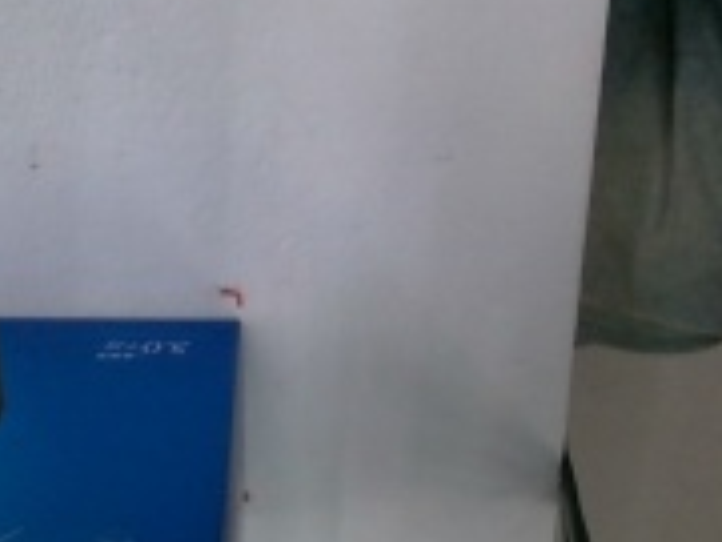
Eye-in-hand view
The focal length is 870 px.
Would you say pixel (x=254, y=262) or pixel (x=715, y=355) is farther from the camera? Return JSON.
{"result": "pixel (x=715, y=355)"}
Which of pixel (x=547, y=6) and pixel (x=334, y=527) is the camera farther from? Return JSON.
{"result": "pixel (x=334, y=527)"}
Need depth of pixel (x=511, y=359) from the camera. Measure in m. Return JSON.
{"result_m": 0.381}
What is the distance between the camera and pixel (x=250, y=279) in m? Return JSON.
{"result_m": 0.356}
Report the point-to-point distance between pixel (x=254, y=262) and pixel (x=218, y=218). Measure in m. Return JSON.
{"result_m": 0.024}
